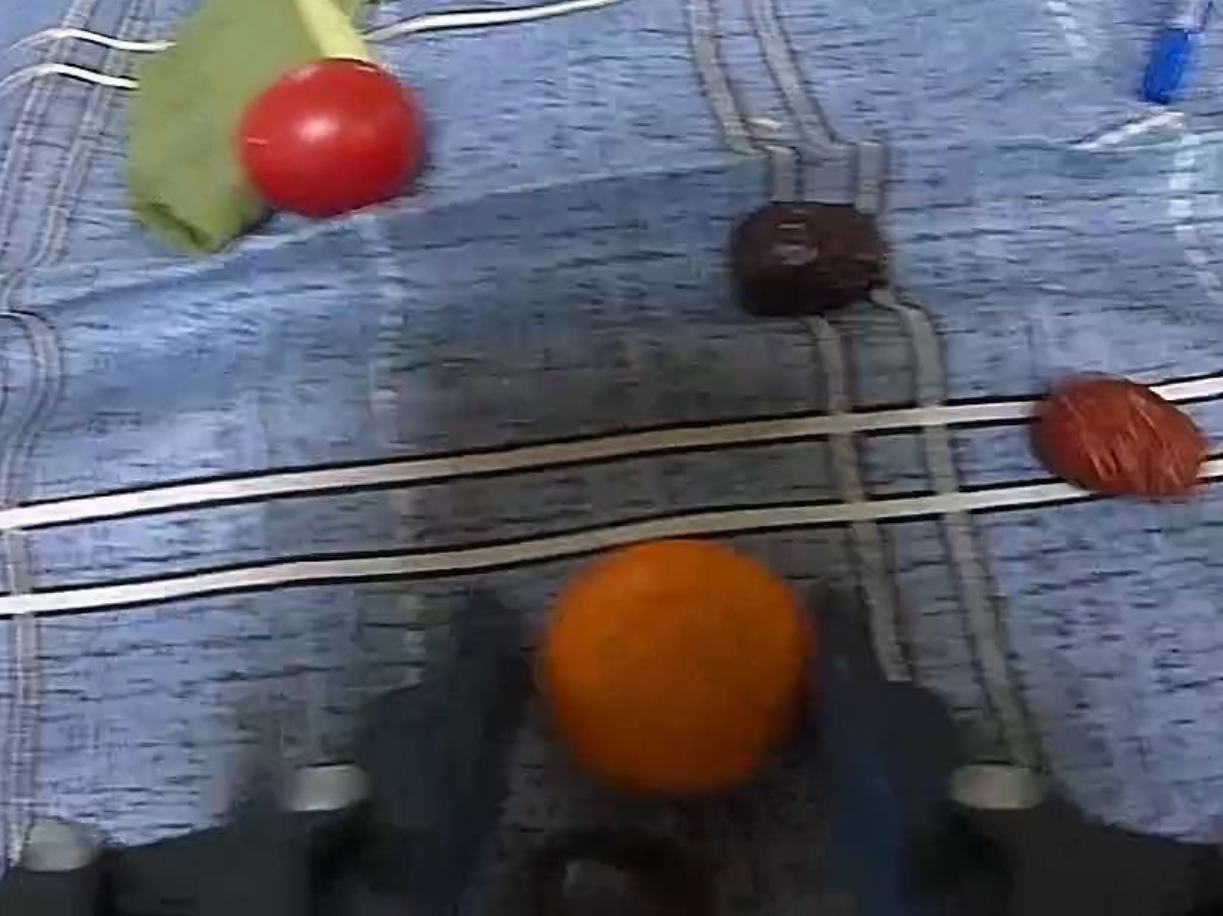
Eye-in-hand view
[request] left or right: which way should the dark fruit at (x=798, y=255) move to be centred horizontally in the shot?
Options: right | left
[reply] left
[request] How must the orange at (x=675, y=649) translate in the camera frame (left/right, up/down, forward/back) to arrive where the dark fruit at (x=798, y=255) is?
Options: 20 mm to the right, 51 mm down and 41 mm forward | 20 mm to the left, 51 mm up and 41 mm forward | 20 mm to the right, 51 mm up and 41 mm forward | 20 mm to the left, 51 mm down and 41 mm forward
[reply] 20 mm to the right, 51 mm up and 41 mm forward
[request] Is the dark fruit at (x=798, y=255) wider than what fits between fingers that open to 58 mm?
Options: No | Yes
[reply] No
